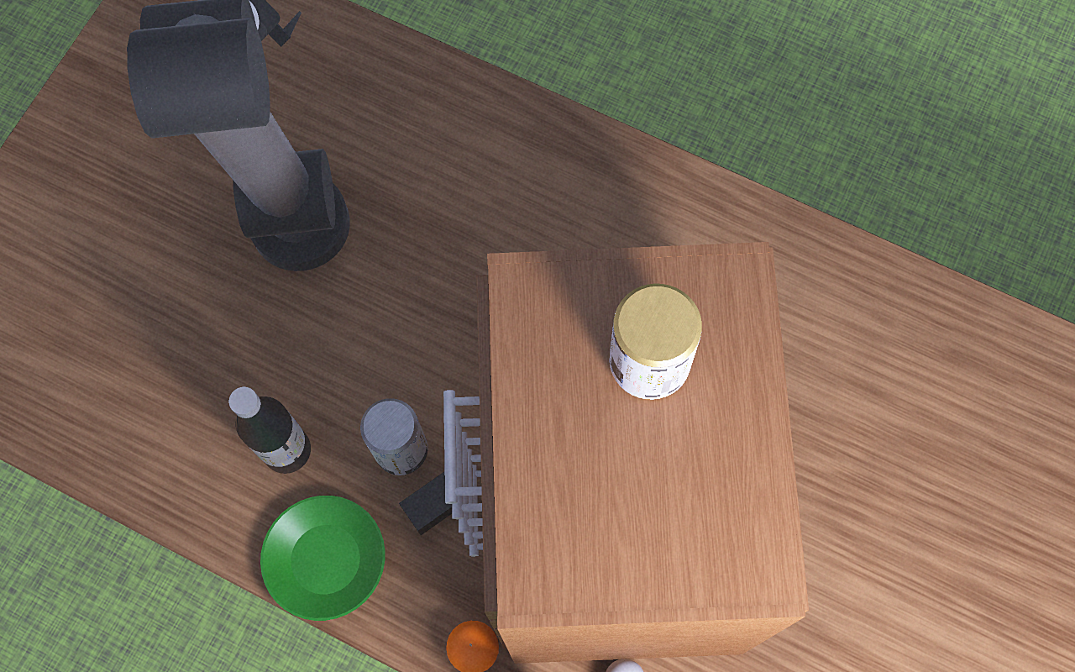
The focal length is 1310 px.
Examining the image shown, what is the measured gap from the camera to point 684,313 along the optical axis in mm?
1099

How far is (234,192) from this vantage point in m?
1.559

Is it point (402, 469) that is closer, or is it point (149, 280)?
point (402, 469)

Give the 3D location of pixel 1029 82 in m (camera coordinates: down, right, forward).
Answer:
(-0.480, 0.932, 2.491)

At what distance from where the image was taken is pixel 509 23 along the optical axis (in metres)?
2.551

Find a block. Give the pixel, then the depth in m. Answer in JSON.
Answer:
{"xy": [427, 505], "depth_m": 1.555}

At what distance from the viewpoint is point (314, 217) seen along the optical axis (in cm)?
157.5

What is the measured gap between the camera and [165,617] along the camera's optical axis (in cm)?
221.2

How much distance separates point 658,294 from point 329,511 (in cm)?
63.8

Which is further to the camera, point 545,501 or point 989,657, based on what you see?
point 989,657

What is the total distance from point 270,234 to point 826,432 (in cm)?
72.3

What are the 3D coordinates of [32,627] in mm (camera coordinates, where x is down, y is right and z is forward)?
(491, -850, 2211)

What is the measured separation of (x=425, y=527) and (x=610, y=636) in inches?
14.89

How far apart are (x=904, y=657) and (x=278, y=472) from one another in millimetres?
775

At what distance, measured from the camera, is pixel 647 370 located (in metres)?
1.103

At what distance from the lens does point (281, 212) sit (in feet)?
5.100

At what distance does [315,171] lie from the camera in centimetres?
156.4

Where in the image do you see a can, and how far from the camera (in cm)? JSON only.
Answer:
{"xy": [654, 340], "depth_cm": 109.2}

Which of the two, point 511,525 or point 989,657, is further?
point 989,657
